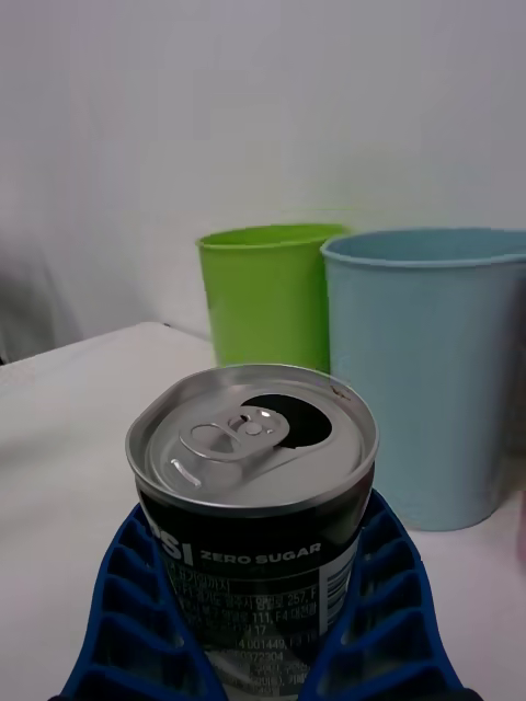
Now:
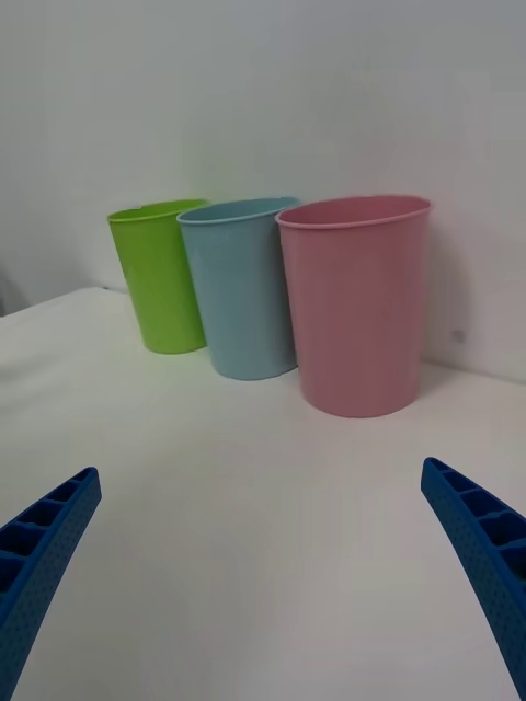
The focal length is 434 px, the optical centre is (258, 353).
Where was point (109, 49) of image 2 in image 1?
[217, 15]
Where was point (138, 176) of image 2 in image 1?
[235, 189]
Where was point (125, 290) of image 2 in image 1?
[194, 330]
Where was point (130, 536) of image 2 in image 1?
out of view
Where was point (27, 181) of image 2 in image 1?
[94, 193]
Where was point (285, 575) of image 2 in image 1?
out of view
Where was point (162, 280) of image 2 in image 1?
[273, 342]
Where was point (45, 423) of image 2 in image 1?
[71, 569]
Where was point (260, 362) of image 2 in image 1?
[440, 503]
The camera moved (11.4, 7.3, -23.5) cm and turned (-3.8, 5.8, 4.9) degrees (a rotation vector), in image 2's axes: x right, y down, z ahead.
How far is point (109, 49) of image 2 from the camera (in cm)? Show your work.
Match in image 1: (217, 15)
Lens distortion: too large to triangulate
Depth by eye: about 72.3 cm
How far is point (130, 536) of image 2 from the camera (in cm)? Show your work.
Match in image 1: out of view, so can't triangulate
Depth by eye: about 38.5 cm
